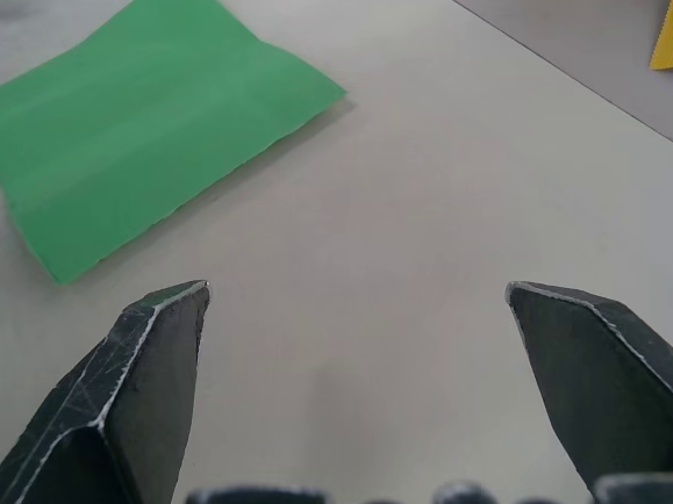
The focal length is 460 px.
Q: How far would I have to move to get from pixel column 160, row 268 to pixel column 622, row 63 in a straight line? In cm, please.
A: About 24.2cm
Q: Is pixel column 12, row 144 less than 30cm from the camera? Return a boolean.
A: True
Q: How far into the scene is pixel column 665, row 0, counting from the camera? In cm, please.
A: About 24.7cm
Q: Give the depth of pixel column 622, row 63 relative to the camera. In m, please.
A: About 0.226m
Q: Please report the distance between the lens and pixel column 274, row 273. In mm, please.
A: About 177mm
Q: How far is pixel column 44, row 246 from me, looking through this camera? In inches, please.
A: About 7.4in
